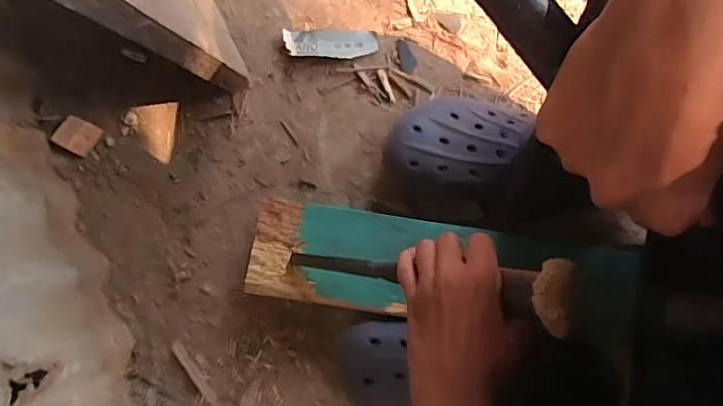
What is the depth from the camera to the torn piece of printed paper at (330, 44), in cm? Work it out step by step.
Opposite edges: (282, 43), (378, 45)
True size across the view ≈ 11.1 cm
Size in pixels = √((378 − 282)² + (45 − 43)²) = 96 px
Focal length ≈ 550 px
Distance from the camera = focal length × true size / size in pixels = 550 × 11.1 / 96 = 63.6 cm
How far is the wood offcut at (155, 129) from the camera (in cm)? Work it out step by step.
Opposite edges: (165, 102), (165, 164)
True size across the view ≈ 6.8 cm
Size in pixels = 164 − 102 = 62 px
Distance from the camera = focal length × true size / size in pixels = 550 × 6.8 / 62 = 60.3 cm
